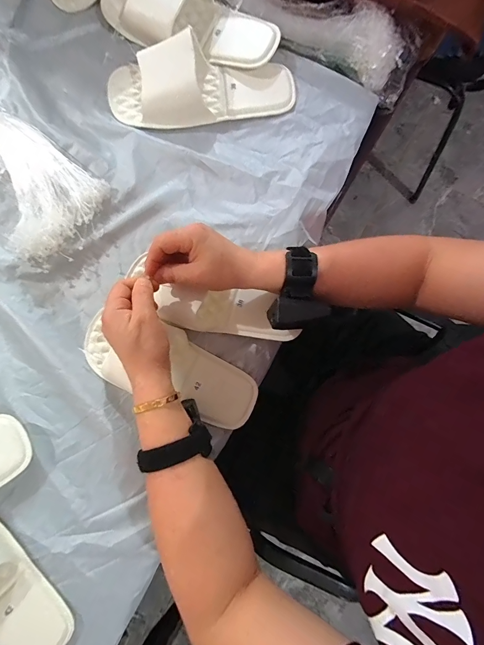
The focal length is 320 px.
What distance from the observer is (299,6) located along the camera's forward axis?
504 mm

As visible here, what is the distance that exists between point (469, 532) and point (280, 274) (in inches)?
10.58

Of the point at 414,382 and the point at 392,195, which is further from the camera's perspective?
the point at 392,195

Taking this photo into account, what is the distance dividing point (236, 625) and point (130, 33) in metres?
0.737

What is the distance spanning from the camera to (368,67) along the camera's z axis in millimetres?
491

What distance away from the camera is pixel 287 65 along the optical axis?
1.643 feet

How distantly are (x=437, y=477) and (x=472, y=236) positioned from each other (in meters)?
1.258

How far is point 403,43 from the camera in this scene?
1.578 ft

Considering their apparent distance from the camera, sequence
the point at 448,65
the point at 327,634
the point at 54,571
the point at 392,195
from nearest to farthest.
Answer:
the point at 327,634 → the point at 54,571 → the point at 448,65 → the point at 392,195

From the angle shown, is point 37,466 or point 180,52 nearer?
point 37,466

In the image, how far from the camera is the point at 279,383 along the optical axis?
1.634 feet

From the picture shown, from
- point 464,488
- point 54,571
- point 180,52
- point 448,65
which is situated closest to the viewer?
point 464,488

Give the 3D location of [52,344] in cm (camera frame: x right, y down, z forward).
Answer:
(-24.6, 2.9, 41.6)

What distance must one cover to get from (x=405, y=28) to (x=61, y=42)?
52.0 centimetres

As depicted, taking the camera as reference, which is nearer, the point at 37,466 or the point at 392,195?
the point at 37,466

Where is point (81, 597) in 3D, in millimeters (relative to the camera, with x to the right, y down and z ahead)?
(-192, 329, 380)

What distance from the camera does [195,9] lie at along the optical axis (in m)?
0.503

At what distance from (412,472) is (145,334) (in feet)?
0.842

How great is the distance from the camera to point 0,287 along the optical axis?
16.51 inches

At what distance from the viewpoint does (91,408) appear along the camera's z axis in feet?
1.324

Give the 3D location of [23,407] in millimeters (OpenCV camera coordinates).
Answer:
(-282, 110, 413)

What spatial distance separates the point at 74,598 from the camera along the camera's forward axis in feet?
1.247

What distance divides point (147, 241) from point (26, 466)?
320 millimetres
